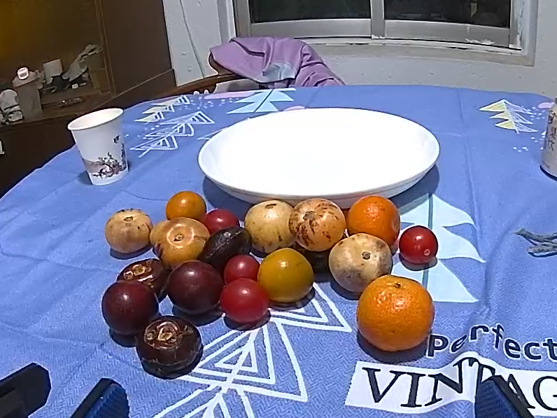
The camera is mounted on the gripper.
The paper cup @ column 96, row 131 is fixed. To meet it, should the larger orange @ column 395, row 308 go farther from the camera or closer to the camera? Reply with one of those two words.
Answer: farther
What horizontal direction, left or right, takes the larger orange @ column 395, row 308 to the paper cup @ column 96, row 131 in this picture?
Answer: left
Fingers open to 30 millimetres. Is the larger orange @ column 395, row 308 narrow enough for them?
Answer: no
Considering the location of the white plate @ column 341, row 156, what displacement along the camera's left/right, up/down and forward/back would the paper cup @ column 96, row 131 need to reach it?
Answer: 292 millimetres to the right, then 34 millimetres down, then 31 millimetres forward
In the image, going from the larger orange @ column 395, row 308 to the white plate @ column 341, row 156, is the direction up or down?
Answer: up
